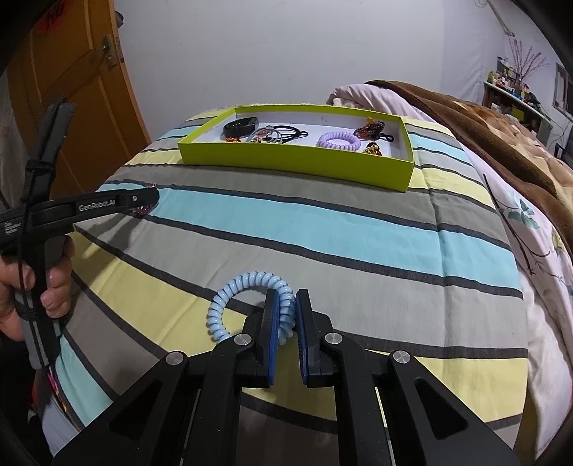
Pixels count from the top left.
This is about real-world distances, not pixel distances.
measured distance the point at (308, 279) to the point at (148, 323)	11.8 centimetres
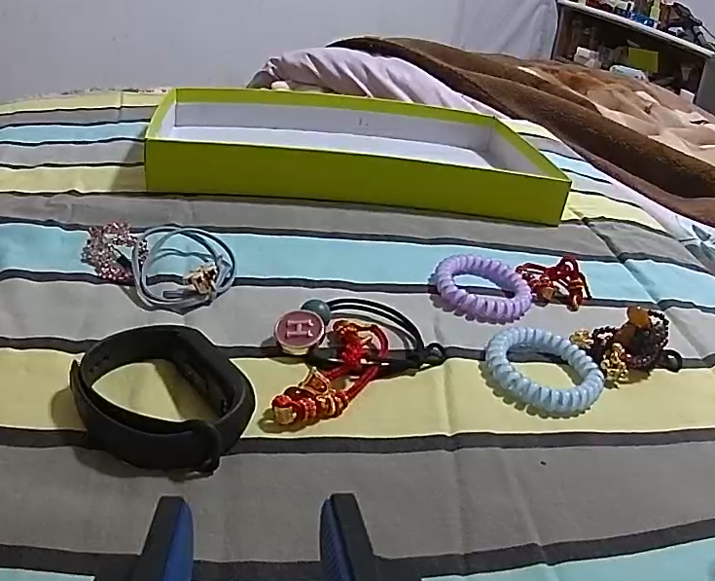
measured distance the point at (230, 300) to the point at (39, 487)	12.5 centimetres
